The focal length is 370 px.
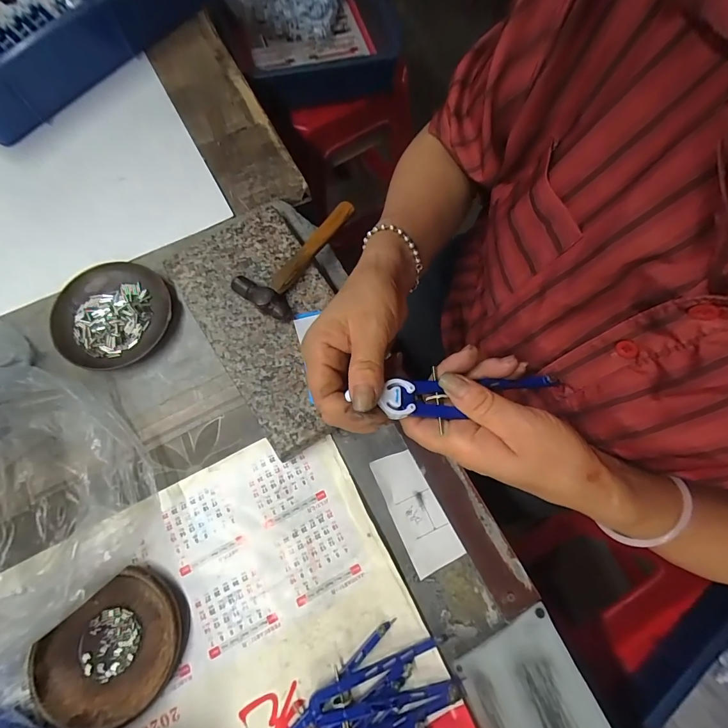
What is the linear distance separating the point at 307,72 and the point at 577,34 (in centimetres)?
52.6

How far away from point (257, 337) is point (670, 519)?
0.358 m

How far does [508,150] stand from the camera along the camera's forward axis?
266 millimetres

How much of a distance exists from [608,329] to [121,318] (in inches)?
17.42

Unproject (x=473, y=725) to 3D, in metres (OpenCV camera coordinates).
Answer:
(0.089, 0.293, 0.297)

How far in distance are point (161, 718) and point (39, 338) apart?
1.221ft

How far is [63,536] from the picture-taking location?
335 mm

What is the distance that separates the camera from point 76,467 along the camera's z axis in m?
0.349

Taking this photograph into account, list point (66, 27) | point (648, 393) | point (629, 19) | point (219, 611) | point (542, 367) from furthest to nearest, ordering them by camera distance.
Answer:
point (66, 27)
point (219, 611)
point (542, 367)
point (648, 393)
point (629, 19)

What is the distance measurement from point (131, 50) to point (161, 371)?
0.470m

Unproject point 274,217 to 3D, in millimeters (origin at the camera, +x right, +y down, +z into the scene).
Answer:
(-99, -162, 405)

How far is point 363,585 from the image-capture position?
328mm

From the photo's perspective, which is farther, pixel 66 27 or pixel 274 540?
pixel 66 27

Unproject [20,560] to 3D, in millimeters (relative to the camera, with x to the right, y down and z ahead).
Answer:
(-309, 176, 330)

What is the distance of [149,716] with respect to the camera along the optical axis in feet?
0.986

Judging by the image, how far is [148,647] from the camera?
30.7cm

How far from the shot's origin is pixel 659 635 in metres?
0.471

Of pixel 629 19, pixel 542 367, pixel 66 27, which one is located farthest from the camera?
pixel 66 27

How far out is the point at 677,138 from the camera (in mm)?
182

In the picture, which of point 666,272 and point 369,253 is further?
point 369,253

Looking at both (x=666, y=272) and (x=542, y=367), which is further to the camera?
(x=542, y=367)

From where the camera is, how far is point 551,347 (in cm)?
26.8

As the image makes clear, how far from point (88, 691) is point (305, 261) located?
412 mm
